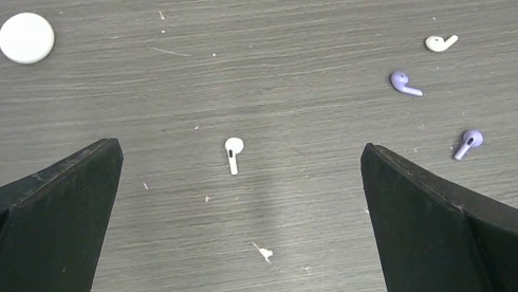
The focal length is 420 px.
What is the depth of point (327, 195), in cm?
37.2
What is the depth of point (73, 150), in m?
0.378
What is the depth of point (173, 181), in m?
0.373
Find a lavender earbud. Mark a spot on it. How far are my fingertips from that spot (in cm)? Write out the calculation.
Where the fingertips would meet: at (239, 149), depth ≈ 14.9 cm
Lavender earbud: at (472, 140), depth ≈ 37.7 cm
Ahead = object depth - fingertip depth = 37.7 - 14.9 = 22.8 cm
Right of the fingertips ≈ 21.0 cm
Down from the fingertips ≈ 1.8 cm
Distance = √(ahead² + right² + down²) = √(22.8² + 21.0² + 1.8²) = 31.0 cm
